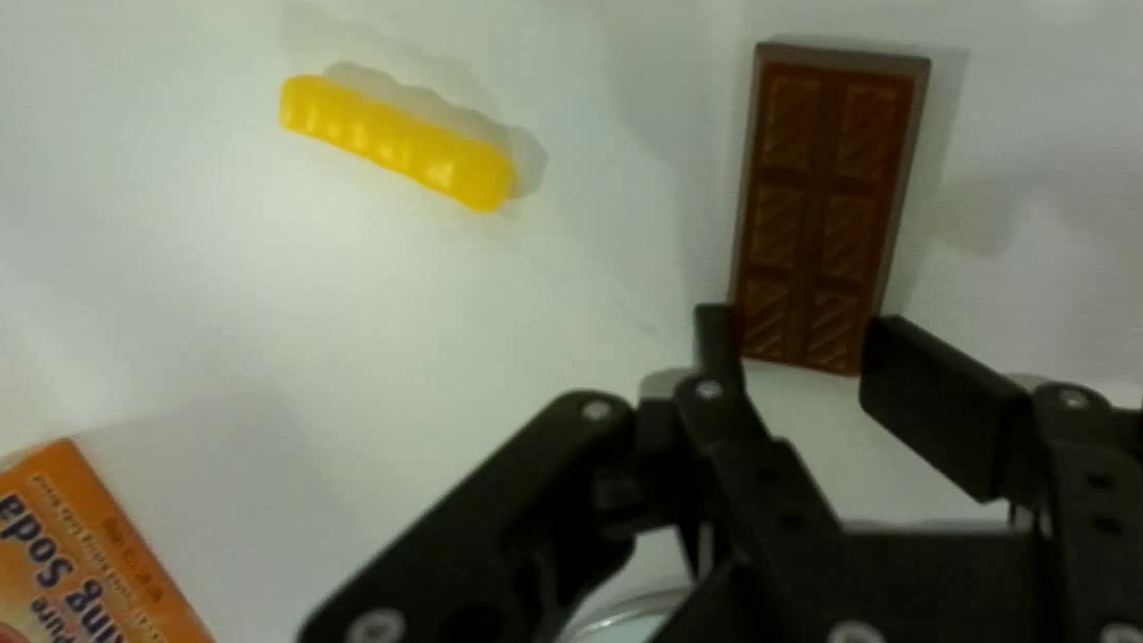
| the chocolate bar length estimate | 65 mm |
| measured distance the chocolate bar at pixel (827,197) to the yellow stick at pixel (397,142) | 94 mm |
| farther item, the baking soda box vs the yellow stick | the baking soda box |
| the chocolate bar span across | 30 mm |
